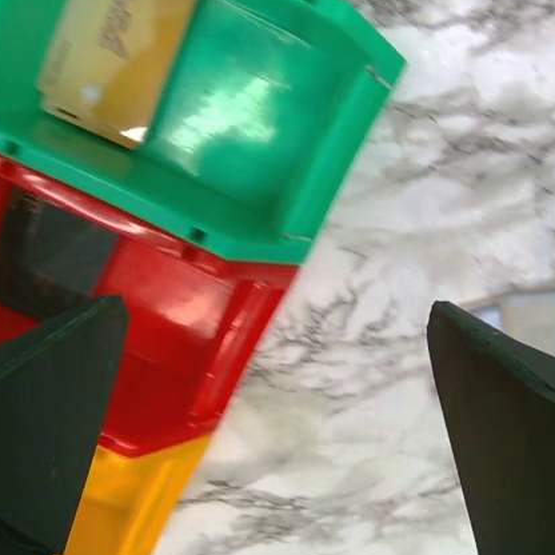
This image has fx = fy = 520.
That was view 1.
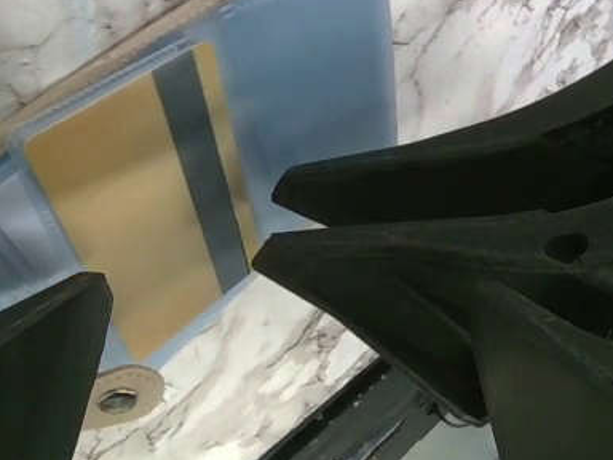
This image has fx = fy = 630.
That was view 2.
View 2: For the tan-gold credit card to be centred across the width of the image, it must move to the right.
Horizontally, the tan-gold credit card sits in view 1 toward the left.
